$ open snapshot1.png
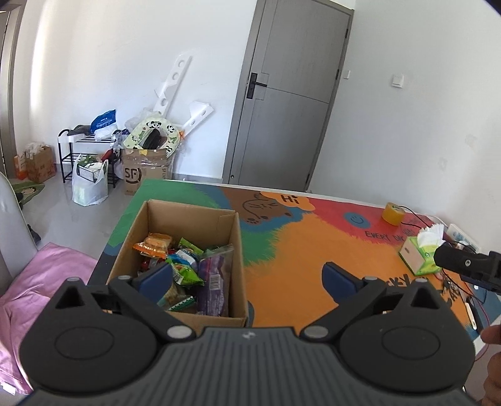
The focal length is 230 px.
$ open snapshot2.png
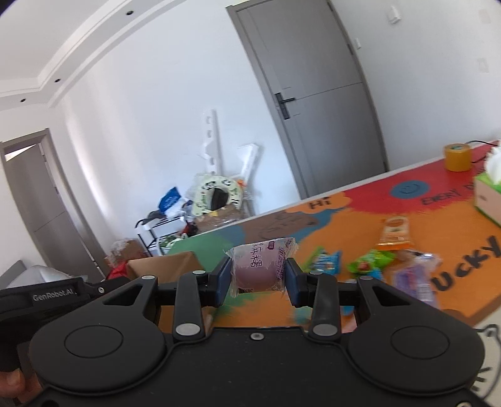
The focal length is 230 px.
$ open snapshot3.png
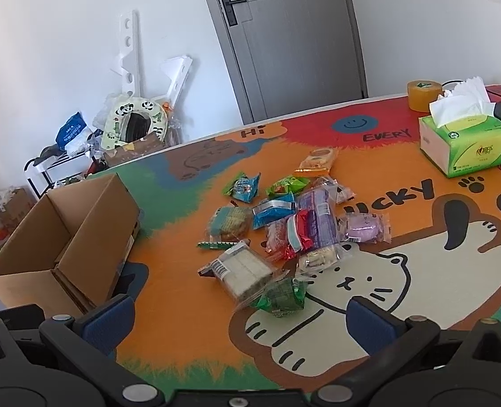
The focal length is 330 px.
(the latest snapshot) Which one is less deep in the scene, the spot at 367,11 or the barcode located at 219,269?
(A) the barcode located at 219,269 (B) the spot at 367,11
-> A
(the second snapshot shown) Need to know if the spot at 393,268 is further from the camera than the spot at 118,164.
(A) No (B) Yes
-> A
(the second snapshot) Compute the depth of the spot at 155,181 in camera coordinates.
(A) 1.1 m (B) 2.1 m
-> B
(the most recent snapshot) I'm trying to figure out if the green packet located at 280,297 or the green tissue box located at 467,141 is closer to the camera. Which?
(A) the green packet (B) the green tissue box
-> A
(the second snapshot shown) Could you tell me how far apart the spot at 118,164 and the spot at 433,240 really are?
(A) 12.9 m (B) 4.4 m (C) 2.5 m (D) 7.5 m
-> C
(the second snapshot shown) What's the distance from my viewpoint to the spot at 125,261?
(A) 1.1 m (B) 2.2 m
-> B
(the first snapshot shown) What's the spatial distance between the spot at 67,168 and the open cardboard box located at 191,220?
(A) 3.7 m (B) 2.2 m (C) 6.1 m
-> B
